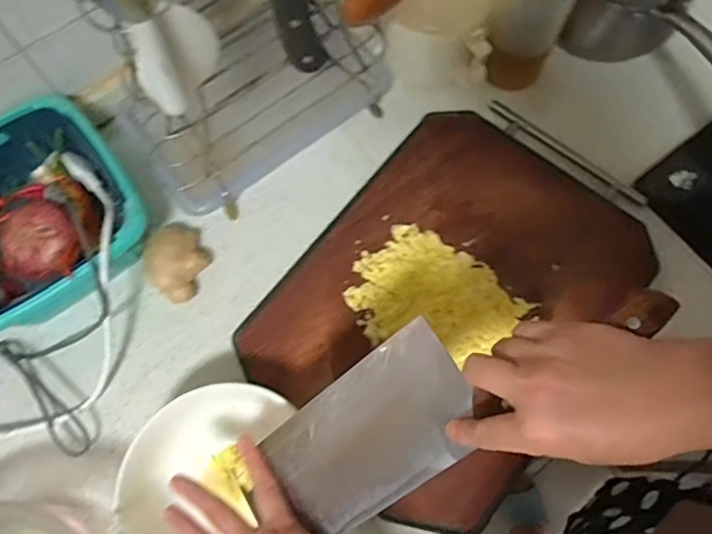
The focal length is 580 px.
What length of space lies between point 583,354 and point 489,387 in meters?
0.054

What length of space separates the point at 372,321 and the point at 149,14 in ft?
1.082

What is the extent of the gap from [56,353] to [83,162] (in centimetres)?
20.4

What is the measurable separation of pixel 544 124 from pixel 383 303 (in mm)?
325

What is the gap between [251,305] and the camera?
59.6 cm

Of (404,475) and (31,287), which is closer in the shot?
(404,475)

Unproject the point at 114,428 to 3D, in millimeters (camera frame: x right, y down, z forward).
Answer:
(-236, 159, 573)

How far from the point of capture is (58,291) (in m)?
0.570

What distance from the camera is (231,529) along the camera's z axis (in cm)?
40.7

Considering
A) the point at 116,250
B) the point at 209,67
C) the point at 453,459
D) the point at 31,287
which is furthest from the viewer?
the point at 31,287

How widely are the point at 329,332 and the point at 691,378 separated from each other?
355 mm

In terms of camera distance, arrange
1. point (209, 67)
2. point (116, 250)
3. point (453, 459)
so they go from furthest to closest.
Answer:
point (116, 250) → point (209, 67) → point (453, 459)

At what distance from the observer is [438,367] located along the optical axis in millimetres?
378

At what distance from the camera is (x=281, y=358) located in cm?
56.9

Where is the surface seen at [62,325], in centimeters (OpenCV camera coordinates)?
(-30.9, 6.1, 61.7)

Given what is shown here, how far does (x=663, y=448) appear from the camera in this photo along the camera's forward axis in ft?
0.921

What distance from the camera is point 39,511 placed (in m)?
0.465

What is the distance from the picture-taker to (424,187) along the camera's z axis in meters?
0.622

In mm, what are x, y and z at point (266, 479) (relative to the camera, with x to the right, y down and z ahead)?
(-66, 158, 432)

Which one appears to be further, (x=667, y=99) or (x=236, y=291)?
(x=667, y=99)

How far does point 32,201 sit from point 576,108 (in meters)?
0.622

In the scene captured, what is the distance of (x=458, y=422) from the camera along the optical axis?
36.2 cm

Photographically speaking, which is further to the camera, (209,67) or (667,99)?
(667,99)
